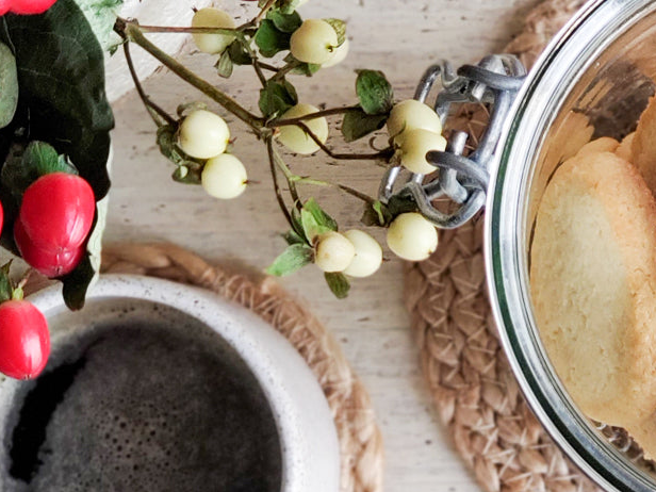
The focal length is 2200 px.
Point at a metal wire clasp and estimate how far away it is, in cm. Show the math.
Position in the image: (460, 144)
Opposite edges: (429, 218), (494, 53)
Apparent span = sqrt((494 - 429)**2 + (218 - 53)**2) = 177 px
Real span ~ 3.8 cm
Distance = focal length * real span / apparent span = 2200 * 3.8 / 177 = 47.2 cm
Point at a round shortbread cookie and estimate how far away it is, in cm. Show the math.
Position in the image: (605, 289)
Opposite edges: (588, 152), (625, 422)
Apparent span = sqrt((625 - 588)**2 + (422 - 152)**2) = 273 px
Real span ~ 5.7 cm
Distance = focal length * real span / apparent span = 2200 * 5.7 / 273 = 45.9 cm
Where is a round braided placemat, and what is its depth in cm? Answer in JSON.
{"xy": [545, 469], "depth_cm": 54.2}
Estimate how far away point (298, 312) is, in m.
0.547
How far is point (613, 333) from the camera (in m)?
0.459
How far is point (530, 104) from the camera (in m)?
0.456
